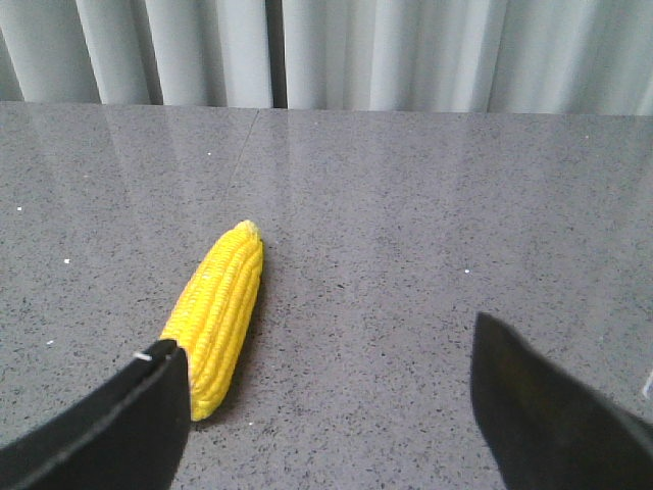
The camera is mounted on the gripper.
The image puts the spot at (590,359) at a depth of 34.4 centimeters.
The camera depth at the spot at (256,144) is 61.0 centimeters.
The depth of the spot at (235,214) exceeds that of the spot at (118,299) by 9.6 centimeters.
